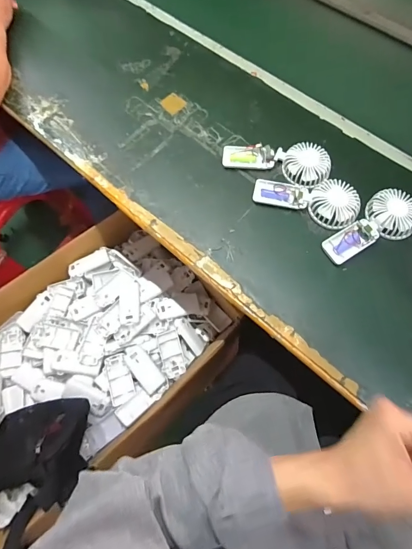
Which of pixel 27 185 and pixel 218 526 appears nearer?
pixel 218 526

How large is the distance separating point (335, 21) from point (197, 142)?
667 mm

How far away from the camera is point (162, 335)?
0.78m

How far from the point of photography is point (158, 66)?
0.70 m

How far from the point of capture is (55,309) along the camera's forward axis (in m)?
0.85

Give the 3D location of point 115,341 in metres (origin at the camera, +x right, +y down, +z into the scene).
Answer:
(-0.182, 0.128, 0.787)

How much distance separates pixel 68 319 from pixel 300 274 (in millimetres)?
535

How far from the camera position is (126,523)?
13.35 inches

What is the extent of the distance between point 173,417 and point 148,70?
703 mm

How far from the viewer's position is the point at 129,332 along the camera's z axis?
0.79 meters

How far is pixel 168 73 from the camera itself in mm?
690

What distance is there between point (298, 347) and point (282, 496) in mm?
209

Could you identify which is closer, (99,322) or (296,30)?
(99,322)

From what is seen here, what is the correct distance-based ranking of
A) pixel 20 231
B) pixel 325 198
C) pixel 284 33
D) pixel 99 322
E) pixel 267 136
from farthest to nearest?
1. pixel 20 231
2. pixel 284 33
3. pixel 99 322
4. pixel 267 136
5. pixel 325 198

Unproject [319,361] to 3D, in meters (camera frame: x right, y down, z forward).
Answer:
(0.167, 0.121, 0.508)

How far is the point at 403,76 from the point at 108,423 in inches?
44.94

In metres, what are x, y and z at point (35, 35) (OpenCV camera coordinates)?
(-0.396, -0.563, 0.780)

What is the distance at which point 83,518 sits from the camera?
321 mm

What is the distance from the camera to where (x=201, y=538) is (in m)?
0.36

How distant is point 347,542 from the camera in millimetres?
494

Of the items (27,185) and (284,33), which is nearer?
(27,185)

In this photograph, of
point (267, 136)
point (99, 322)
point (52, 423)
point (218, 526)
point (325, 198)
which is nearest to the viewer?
point (218, 526)

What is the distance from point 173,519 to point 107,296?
522 millimetres
